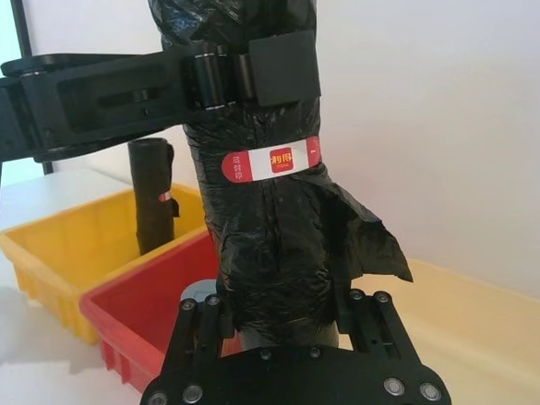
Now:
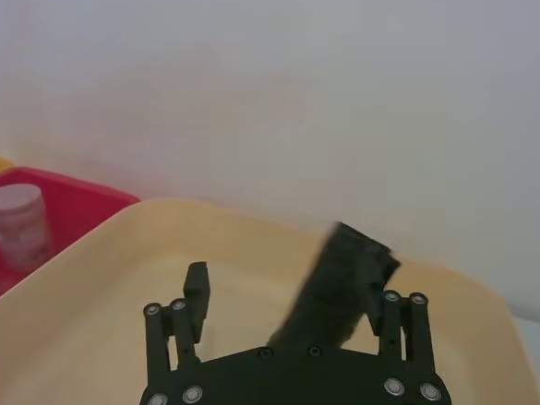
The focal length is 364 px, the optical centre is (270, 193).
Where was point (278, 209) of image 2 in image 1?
[498, 279]
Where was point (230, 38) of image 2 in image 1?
[474, 106]
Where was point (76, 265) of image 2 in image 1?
hidden
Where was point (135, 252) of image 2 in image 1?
hidden
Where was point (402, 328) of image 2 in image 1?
on the gripper
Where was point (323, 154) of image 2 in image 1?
out of view
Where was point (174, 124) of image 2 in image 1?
[392, 183]
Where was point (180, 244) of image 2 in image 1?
[397, 303]
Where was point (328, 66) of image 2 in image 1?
out of view
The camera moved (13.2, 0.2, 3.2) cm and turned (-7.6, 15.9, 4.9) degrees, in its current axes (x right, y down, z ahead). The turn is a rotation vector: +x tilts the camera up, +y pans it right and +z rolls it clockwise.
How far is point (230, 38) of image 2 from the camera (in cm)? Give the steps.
In image 1: (474, 106)
Lens distortion: small
Without the rotation = (474, 106) rotated by (7.6, -15.9, -4.9) degrees = (353, 53)
Shift in x = 353 - 230 = 123 px
Pixels from centre = 353 - 270 = 83 px
Depth = (focal length * move right - pixels from centre * move ahead) / shift = (364 * 13.2 - 83 * 3.2) / 123 = (4804.8 - 265.6) / 123 = 4539.2 / 123 = 36.9 cm
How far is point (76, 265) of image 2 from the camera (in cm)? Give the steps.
In image 1: hidden, so can't triangulate
Estimated depth: about 30.5 cm
